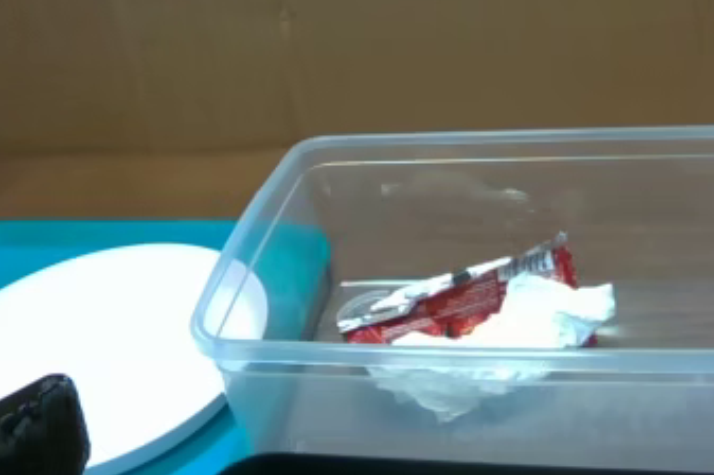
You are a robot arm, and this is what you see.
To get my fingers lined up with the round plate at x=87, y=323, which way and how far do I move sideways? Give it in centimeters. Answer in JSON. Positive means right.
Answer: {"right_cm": -19.5}
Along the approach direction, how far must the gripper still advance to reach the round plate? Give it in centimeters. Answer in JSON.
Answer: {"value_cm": 26.0}
